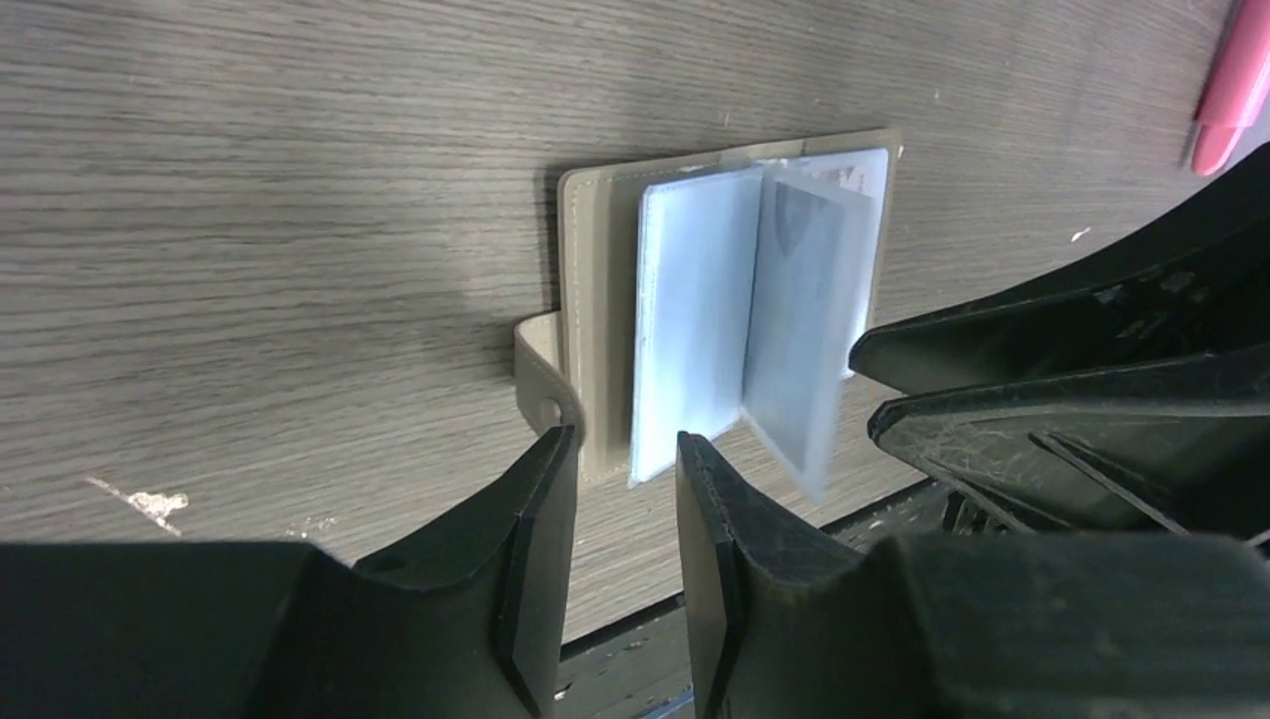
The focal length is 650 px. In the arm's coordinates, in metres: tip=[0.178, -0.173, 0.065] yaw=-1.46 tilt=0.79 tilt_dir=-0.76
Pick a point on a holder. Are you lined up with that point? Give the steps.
Holder: at (592, 286)
Where the gripper would land if lowered vertically: (534, 383)
Gap right in the image ≈ 0.025 m
Gap up in the image ≈ 0.020 m
Image right, in the arm's axes = (cos(yaw), sin(yaw)) = (cos(-1.46), sin(-1.46)) = (0.111, -0.994)
Image up, in the arm's axes = (-sin(yaw), cos(yaw)) = (0.994, 0.111)
Move = gap right × image right + gap up × image up = 0.025 × (0.111, -0.994) + 0.020 × (0.994, 0.111) = (0.023, -0.023) m
Goal = tip + move = (0.178, -0.173) + (0.023, -0.023) = (0.201, -0.196) m
Distance to move = √(0.023² + (-0.023)²) = 0.033 m
Lined up (within 0.02 m)? 0.033 ≥ 0.02, so no
